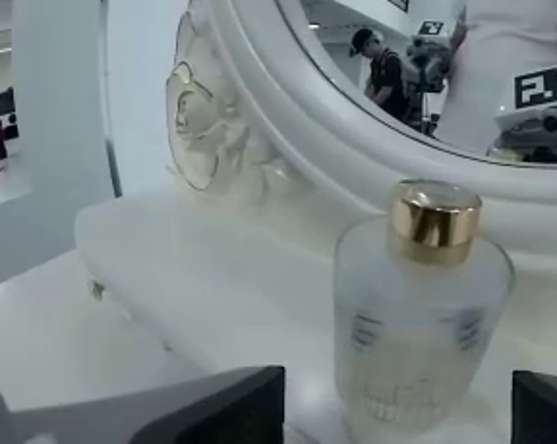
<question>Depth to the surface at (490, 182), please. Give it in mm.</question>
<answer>It's 129 mm away.</answer>
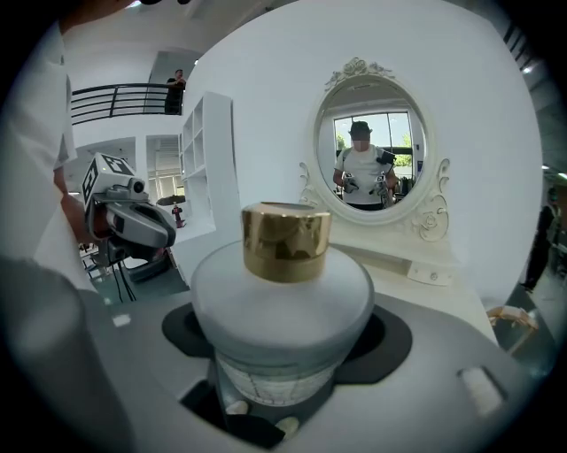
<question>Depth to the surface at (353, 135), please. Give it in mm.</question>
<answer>It's 508 mm away.</answer>
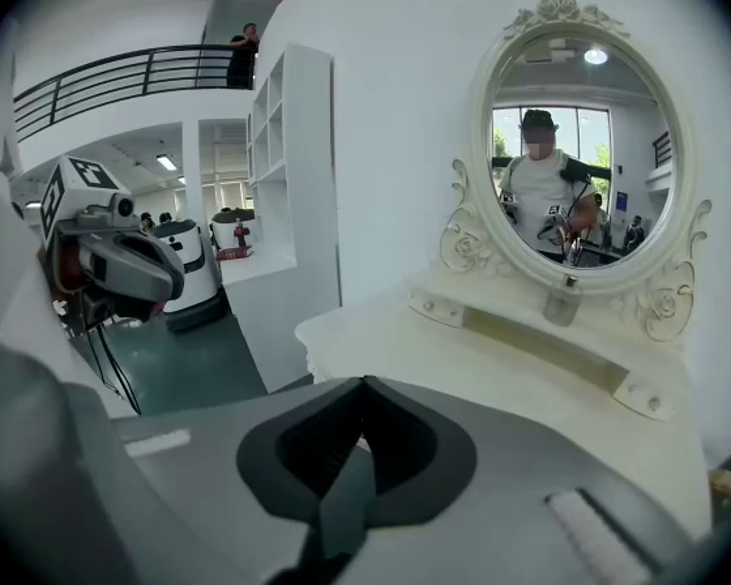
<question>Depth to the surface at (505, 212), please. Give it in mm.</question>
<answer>It's 413 mm away.</answer>
